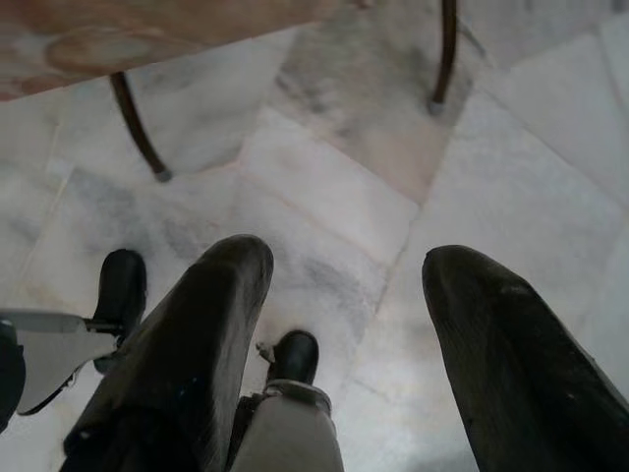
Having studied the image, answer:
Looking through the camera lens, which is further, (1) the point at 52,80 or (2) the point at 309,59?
(2) the point at 309,59

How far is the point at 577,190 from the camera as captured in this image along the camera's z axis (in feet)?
2.176

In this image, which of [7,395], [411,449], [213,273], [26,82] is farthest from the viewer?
[411,449]

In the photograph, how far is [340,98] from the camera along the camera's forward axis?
2.168 feet

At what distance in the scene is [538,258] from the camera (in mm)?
653

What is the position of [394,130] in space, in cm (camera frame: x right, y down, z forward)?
(13.5, -17.4, 65.9)

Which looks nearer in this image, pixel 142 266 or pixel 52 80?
pixel 52 80

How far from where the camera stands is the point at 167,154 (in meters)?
0.651

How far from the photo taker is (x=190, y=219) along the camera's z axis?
2.116 feet

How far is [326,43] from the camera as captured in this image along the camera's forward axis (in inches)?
26.18

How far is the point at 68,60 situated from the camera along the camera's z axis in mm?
378

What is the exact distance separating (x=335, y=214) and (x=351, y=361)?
237mm

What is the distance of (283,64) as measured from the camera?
0.663 meters

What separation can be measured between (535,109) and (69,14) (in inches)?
26.57

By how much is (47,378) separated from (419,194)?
55.2 cm

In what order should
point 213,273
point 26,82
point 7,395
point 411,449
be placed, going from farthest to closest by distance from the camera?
point 411,449
point 26,82
point 7,395
point 213,273

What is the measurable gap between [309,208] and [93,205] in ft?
1.162

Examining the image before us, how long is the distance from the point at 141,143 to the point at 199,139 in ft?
0.380

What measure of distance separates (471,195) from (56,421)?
0.757 meters

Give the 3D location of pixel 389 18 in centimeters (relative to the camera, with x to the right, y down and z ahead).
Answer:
(12.9, -36.9, 66.7)

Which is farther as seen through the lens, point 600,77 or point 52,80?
point 600,77

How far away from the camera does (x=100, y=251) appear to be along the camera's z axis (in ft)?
2.102

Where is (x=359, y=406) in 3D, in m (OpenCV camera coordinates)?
(0.072, 0.275, 0.627)
